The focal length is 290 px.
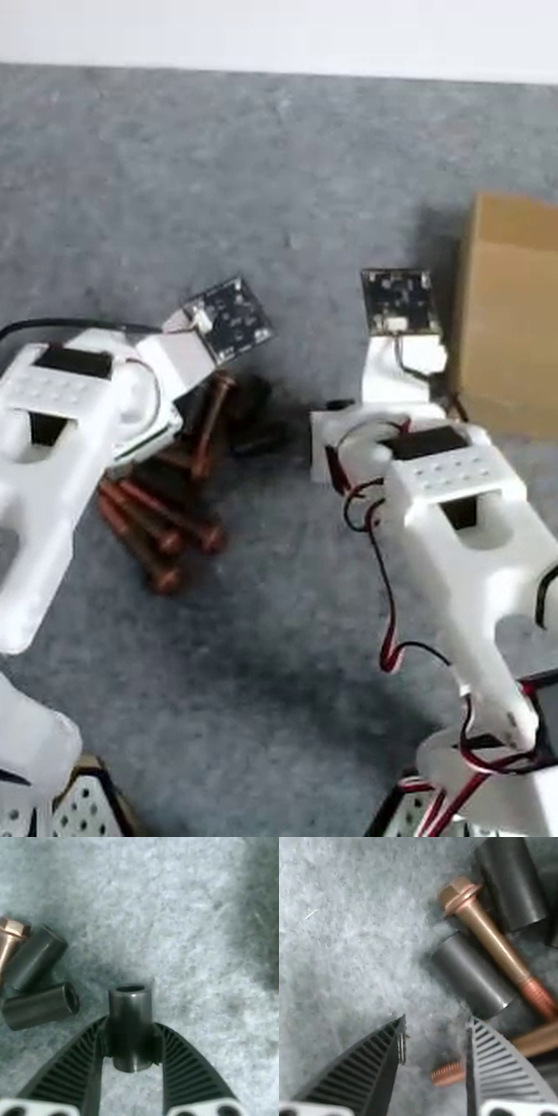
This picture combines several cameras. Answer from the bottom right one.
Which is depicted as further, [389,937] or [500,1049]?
[389,937]

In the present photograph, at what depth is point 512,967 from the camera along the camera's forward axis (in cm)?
11.1

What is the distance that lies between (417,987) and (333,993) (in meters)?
0.040

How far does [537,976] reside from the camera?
0.371 feet

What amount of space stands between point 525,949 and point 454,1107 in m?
0.075

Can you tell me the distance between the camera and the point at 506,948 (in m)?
0.111

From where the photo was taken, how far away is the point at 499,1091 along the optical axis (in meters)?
0.083

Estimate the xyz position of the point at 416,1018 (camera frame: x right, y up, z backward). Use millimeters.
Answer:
(-1, -18, -127)

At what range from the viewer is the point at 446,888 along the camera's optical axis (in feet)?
0.357

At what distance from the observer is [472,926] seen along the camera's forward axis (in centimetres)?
11.2

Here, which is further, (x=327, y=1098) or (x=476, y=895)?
(x=476, y=895)

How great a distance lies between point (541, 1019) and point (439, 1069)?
0.048m

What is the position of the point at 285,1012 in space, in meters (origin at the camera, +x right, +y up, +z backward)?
(-0.066, -0.018, -0.144)

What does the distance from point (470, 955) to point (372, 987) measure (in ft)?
0.150

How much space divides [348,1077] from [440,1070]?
48 mm

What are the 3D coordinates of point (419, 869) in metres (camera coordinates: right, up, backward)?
(0.000, 0.042, -0.115)

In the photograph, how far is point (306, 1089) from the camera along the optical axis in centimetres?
8.6

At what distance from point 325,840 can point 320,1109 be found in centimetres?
10.4

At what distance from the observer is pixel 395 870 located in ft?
0.385

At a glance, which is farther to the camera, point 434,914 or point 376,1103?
point 434,914

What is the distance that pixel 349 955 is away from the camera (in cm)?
13.0
